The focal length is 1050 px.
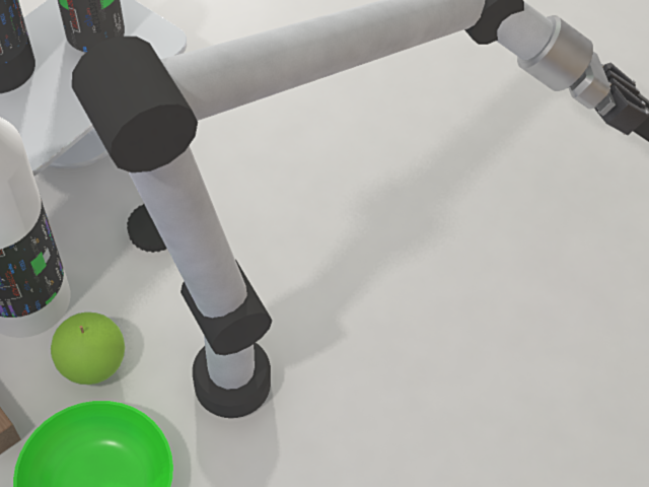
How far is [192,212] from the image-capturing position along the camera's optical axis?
0.71 m

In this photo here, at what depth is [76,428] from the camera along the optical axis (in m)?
0.95

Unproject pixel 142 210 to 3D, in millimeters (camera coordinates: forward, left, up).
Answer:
(1093, 190, 34)

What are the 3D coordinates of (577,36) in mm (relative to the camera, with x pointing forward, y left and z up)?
(965, -232, 190)

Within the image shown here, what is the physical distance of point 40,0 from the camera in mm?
1273

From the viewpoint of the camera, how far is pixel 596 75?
968 mm

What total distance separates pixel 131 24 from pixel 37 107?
0.14 m

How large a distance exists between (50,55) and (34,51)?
1.7 cm

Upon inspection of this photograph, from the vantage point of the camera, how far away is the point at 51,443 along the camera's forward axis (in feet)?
3.10

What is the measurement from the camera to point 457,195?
113.5cm

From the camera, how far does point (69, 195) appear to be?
3.662 ft

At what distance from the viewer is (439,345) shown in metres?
1.03

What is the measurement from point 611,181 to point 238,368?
0.48 meters

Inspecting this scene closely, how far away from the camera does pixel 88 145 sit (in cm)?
114.4

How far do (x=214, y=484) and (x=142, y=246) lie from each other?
0.26 meters

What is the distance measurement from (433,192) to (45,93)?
1.374ft

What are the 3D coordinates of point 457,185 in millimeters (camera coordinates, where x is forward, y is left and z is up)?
(1142, -145, 63)
